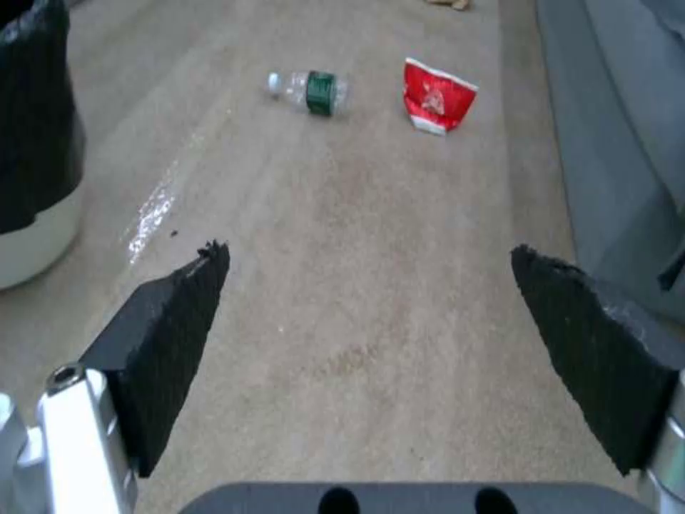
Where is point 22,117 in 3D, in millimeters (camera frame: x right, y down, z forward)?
(-330, -110, 357)

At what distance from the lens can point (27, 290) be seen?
0.48 m

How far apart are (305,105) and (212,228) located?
32.3 cm

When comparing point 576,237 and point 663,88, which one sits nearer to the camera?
point 663,88

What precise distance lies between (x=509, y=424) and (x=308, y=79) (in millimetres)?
592

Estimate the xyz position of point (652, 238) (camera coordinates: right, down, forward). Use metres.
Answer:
(0.425, -0.022, 0.480)

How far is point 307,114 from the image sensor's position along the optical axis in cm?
75.9

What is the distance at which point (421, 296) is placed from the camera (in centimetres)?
54.5

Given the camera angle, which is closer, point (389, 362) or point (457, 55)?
point (389, 362)

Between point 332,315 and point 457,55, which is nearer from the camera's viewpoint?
point 332,315

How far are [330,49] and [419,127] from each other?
32.0cm

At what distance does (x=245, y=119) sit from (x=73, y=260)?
1.192 feet

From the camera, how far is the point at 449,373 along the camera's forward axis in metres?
0.48

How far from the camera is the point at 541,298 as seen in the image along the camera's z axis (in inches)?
4.28

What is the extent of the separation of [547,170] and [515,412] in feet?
1.52

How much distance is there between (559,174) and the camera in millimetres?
748

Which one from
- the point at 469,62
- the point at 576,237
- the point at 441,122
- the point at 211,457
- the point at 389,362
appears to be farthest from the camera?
the point at 469,62

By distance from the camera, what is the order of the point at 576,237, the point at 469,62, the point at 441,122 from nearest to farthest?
the point at 576,237 < the point at 441,122 < the point at 469,62

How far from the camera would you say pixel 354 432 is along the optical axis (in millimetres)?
429

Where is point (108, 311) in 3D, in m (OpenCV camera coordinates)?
(-0.322, 0.053, 0.476)

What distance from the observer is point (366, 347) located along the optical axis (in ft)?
1.61

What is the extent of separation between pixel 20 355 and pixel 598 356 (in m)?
0.58

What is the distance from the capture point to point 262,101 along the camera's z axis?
30.18 inches
